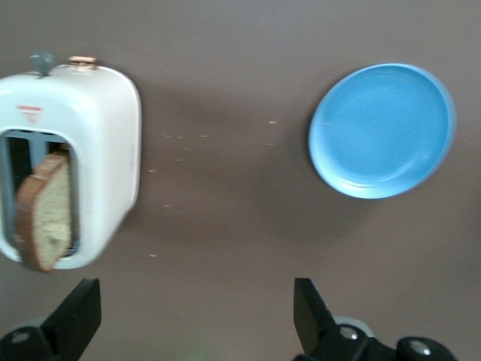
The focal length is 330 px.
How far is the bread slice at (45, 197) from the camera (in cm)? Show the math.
Physical size ≈ 11.4 cm
Edges: (42, 271), (48, 154)
Apparent size = √((48 − 42)² + (271 − 154)²) = 117 px
Distance = focal length × physical size / apparent size = 330 × 11.4 / 117 = 32.2 cm
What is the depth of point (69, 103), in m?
0.32
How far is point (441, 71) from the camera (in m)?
0.45
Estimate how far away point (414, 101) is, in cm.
45.8
